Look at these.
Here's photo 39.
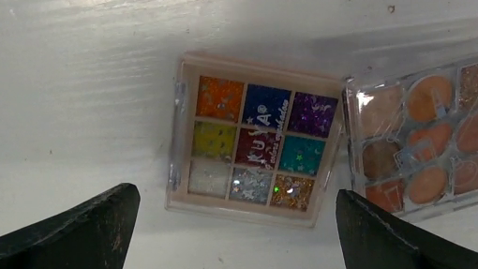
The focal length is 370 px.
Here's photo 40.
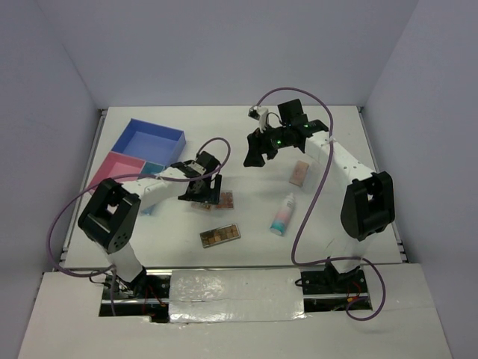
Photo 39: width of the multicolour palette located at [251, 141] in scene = 71 millimetres
